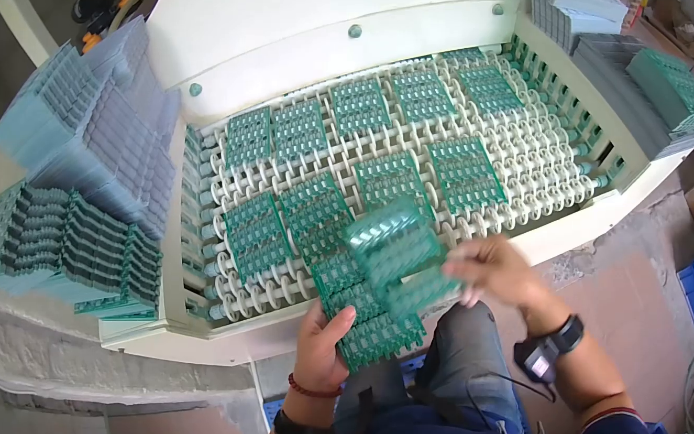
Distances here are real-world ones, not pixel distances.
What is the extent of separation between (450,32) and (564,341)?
22.64 inches

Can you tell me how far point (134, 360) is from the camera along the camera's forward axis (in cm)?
63.9

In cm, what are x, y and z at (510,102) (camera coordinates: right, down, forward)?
(29.1, -21.3, 50.3)

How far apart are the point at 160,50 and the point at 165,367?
2.612 feet

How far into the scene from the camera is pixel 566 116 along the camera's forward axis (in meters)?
0.485

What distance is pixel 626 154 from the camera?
35.9 cm

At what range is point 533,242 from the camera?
738 millimetres

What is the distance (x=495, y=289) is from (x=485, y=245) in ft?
0.166

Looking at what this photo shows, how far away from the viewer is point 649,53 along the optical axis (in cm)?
25.6

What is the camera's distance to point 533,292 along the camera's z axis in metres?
0.290

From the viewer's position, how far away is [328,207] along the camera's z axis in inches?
18.31

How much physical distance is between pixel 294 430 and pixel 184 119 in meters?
0.557

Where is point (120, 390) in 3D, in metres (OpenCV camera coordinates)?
(-0.553, 0.390, 0.533)

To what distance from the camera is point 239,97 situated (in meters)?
0.563

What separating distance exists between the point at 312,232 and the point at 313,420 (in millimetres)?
252

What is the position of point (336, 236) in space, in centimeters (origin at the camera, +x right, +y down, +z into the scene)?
(-1.4, 2.6, 44.3)

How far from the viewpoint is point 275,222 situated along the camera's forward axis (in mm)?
471
